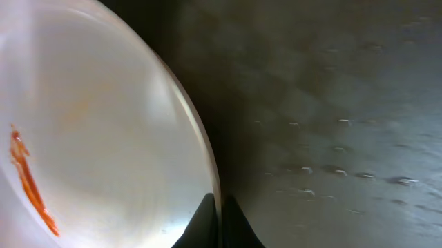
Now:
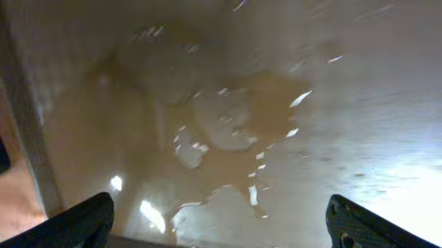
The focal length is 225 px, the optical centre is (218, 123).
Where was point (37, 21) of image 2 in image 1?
out of view
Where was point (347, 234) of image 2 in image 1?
on the gripper
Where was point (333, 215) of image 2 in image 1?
on the gripper
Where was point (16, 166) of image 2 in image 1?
out of view
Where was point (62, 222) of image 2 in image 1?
on the gripper
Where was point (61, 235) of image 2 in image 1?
on the gripper
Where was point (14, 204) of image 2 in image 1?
out of view
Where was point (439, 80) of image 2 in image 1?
out of view
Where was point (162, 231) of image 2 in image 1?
out of view
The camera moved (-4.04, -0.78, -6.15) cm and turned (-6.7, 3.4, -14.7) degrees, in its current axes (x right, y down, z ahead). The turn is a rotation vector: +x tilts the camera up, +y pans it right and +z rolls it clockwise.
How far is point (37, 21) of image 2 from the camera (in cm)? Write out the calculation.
Match in image 1: out of view, so can't triangulate
Estimated depth ≈ 20.9 cm
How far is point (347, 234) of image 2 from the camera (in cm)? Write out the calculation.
Match in image 1: it moves with the camera, so can't triangulate
Estimated depth ≈ 8.1 cm
